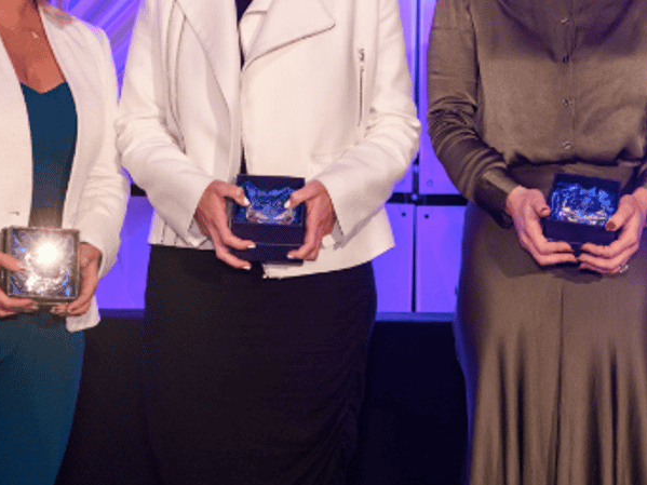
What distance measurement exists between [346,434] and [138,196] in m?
2.15

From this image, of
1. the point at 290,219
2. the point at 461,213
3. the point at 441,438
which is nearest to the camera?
the point at 290,219

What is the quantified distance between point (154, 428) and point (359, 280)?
464 millimetres

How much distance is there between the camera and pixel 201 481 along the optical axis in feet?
7.56

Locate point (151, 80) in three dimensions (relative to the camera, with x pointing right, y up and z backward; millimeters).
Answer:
(-327, 310, -2375)

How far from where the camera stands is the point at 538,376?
7.42 feet

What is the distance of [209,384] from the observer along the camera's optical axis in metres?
2.28

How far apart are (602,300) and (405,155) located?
1.49 ft

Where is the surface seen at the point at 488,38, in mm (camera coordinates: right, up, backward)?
(316, 390, -2334)

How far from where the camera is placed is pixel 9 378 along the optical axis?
2182 millimetres

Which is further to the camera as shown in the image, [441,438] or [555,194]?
[441,438]

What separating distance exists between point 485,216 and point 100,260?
71 cm

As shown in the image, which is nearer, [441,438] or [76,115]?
[76,115]

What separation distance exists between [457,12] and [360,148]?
35cm

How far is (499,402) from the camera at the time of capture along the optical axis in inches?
89.7

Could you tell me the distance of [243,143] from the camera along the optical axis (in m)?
2.28

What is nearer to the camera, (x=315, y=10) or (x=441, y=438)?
(x=315, y=10)

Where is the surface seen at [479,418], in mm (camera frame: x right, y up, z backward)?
(287, -323, -2284)

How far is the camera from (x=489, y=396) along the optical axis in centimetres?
228

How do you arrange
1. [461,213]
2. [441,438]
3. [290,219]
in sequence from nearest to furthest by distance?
[290,219] < [441,438] < [461,213]

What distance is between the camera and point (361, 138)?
2348 millimetres

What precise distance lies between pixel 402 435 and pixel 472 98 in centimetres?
96

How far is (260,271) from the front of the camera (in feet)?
7.41
